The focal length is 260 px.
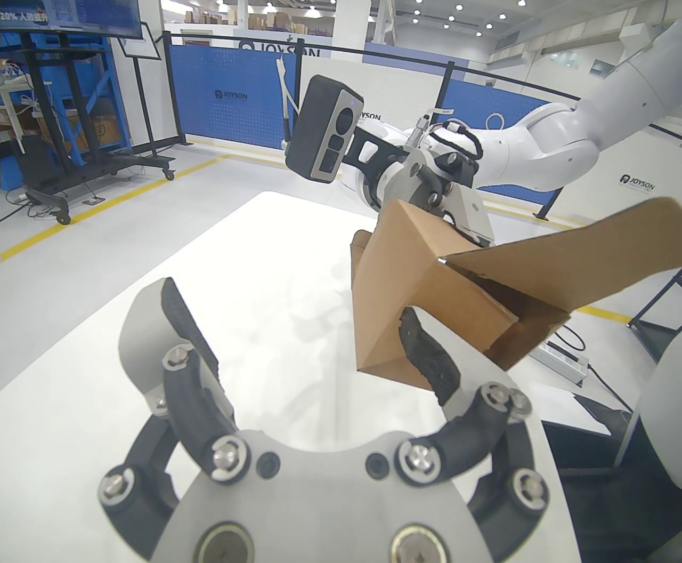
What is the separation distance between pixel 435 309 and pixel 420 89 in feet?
9.899

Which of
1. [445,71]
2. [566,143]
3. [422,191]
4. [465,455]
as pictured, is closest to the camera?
[465,455]

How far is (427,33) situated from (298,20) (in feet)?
8.015

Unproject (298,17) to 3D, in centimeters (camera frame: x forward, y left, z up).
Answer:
(374.2, 42.9, 421.3)

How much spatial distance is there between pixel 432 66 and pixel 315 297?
2.922 meters

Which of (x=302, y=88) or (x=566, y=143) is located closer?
(x=566, y=143)

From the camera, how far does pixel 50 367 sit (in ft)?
0.844

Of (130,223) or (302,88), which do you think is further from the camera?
(302,88)

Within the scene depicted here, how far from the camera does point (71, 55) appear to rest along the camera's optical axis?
143.7 centimetres

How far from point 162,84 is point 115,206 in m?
1.977

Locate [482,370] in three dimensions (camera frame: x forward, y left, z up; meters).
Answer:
(0.084, -0.053, -0.029)

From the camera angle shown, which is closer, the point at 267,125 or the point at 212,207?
the point at 212,207

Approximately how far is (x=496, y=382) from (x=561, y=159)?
0.425 m

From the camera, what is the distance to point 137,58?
2.229 meters

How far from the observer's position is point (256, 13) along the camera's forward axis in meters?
3.722

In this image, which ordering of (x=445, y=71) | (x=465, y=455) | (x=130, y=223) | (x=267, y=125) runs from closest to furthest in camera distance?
(x=465, y=455) → (x=130, y=223) → (x=445, y=71) → (x=267, y=125)

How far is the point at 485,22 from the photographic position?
4.087 meters

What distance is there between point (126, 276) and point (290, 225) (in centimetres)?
114.3

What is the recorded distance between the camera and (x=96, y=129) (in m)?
2.099

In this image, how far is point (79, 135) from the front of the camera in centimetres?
194.7

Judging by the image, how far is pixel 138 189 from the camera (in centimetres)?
202.5

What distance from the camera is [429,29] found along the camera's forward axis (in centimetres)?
434.4

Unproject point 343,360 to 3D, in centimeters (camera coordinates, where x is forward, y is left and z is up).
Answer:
(33.6, -2.3, -9.8)
